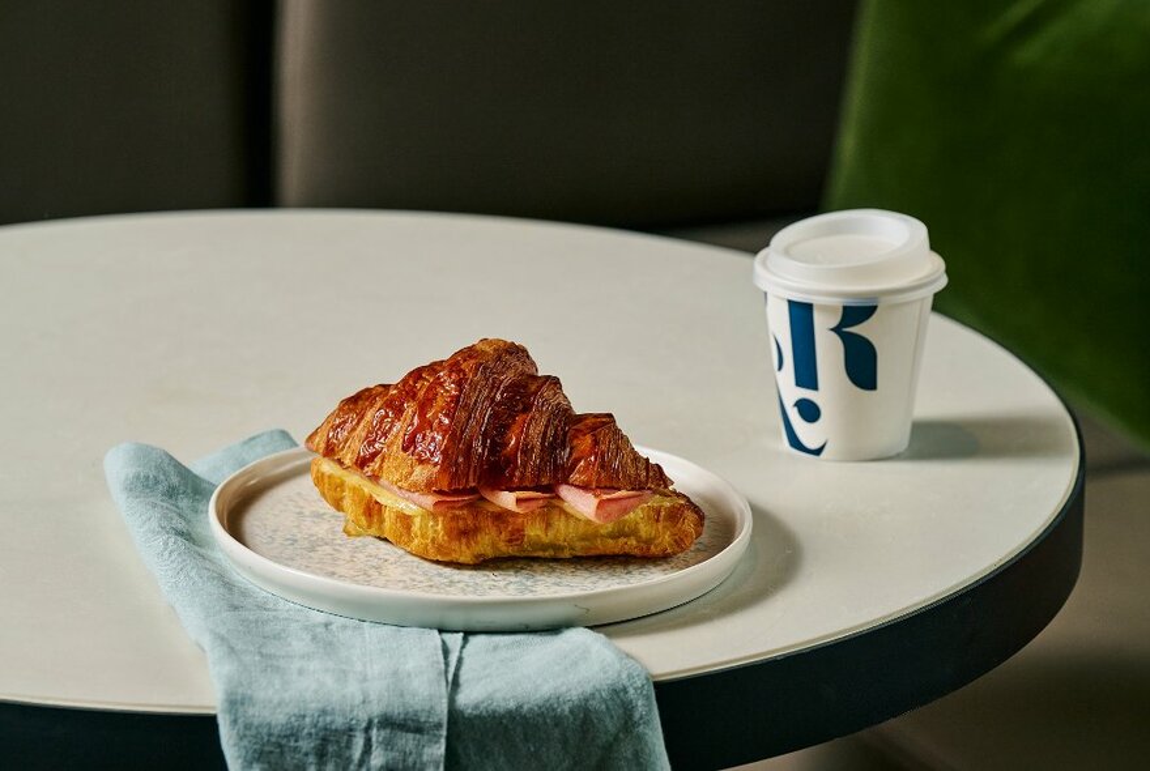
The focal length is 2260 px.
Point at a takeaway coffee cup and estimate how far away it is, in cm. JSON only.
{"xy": [848, 329], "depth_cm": 98.6}
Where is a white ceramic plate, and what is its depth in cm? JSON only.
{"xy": [452, 593], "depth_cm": 81.8}
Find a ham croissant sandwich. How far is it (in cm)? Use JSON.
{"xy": [494, 465], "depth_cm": 84.0}
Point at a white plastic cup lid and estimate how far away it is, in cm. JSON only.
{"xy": [851, 259], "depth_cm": 99.8}
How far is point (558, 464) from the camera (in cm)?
84.2
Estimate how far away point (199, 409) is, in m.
1.059
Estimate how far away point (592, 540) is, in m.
0.843
